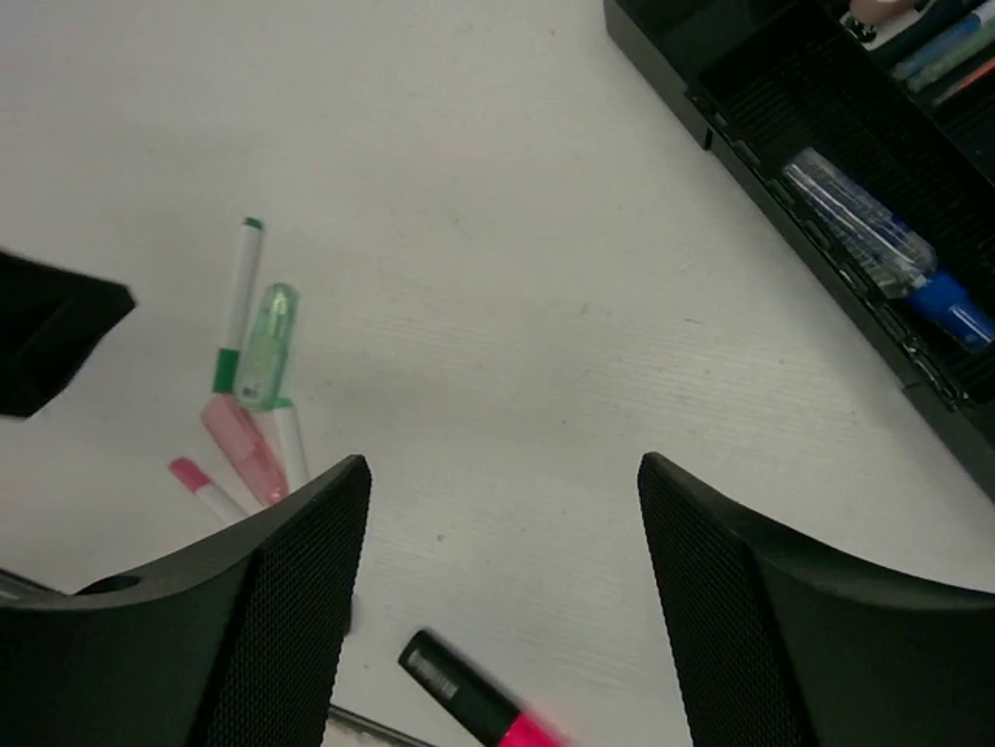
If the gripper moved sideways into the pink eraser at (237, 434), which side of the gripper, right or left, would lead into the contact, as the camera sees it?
left
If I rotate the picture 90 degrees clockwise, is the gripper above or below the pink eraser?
below
